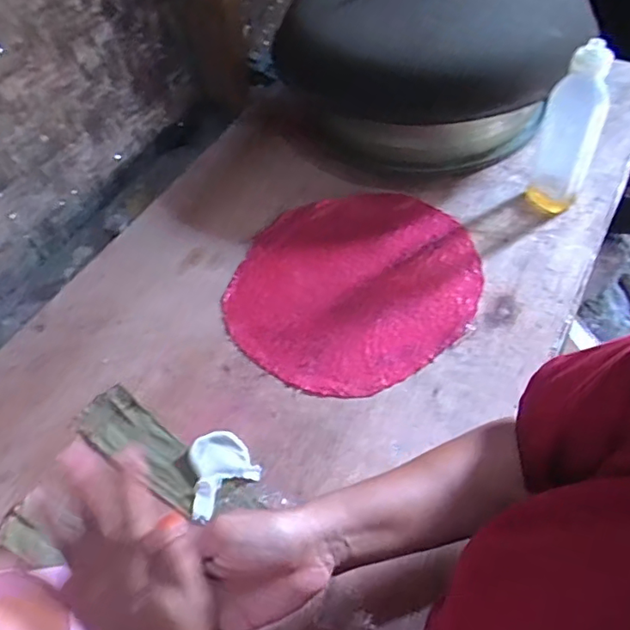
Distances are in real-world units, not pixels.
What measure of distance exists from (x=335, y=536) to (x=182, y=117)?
3.026 feet

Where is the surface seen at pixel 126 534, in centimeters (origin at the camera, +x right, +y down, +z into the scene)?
(-12.4, 14.4, 35.9)

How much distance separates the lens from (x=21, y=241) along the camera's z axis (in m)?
0.912

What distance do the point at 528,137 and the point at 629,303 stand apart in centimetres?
114.2

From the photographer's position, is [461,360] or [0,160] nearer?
[461,360]

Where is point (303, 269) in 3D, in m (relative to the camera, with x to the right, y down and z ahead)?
(-0.016, -0.064, 0.780)

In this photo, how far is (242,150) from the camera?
0.937 metres

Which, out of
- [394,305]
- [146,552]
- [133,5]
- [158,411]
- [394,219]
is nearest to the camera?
[146,552]

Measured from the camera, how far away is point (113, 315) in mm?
758

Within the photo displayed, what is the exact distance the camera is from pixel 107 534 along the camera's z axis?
35.9 cm

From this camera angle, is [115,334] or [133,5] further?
[133,5]

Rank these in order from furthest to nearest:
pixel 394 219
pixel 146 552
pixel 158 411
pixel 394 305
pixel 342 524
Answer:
1. pixel 394 219
2. pixel 394 305
3. pixel 158 411
4. pixel 342 524
5. pixel 146 552

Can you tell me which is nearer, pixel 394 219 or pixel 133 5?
pixel 394 219

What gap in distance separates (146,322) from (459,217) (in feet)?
1.527

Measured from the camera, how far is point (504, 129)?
0.838 metres

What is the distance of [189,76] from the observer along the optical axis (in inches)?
41.41

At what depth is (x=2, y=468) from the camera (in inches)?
24.22

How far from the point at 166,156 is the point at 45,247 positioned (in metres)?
0.291

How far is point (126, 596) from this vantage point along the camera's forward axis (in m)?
0.354

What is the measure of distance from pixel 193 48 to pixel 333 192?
0.418 m

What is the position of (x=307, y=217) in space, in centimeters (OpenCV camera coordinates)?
(-1.2, -14.8, 84.7)

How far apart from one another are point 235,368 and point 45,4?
0.612 meters

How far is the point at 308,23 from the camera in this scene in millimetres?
839
